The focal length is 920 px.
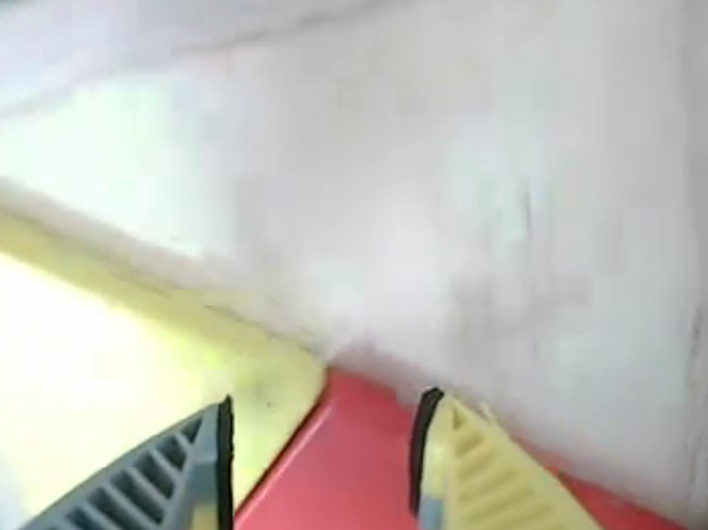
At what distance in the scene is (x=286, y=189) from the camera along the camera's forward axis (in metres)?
0.12

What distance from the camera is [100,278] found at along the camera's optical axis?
123 millimetres

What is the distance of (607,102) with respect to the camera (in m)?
0.11

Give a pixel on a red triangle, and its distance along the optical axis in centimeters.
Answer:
(350, 516), 14.9 centimeters

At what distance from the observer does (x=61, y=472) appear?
0.459ft

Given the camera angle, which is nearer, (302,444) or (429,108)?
(429,108)

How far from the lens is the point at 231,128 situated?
112 millimetres

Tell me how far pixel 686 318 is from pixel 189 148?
0.07 meters

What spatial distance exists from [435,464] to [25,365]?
6.0 centimetres

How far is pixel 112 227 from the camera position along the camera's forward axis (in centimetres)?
11.9

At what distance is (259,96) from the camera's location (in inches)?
4.31

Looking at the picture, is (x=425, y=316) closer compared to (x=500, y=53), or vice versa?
(x=500, y=53)

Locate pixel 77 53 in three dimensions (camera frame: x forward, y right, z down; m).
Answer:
(0.105, -0.032, -0.024)

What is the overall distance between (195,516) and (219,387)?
0.03 meters

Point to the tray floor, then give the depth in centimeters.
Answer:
(462,185), 11.5 centimeters

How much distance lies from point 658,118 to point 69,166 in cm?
7.1

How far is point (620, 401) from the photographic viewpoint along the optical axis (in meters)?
0.14

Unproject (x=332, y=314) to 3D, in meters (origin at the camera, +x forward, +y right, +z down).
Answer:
(0.129, -0.003, 0.007)

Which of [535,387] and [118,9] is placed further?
[535,387]
